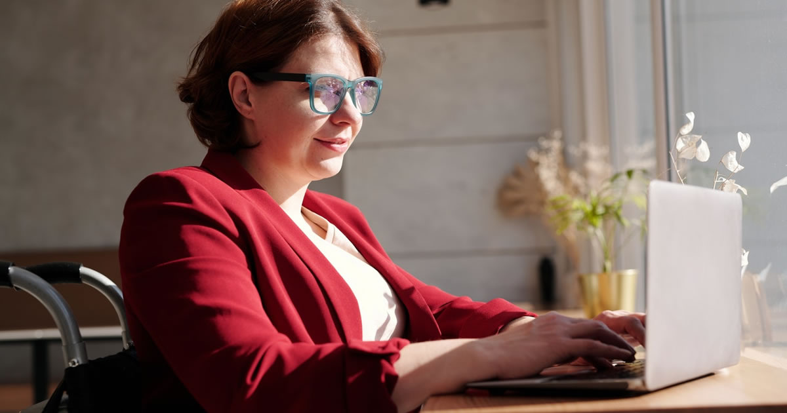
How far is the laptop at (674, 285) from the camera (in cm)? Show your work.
Edges: (469, 385), (741, 197)
Real span ≈ 40.0 cm
Apparent span = √((741 - 469)² + (385 - 197)²) = 331 px
Focal length ≈ 730 px
Distance from the camera = focal length · real span / apparent span = 730 · 40.0 / 331 = 88.2 cm
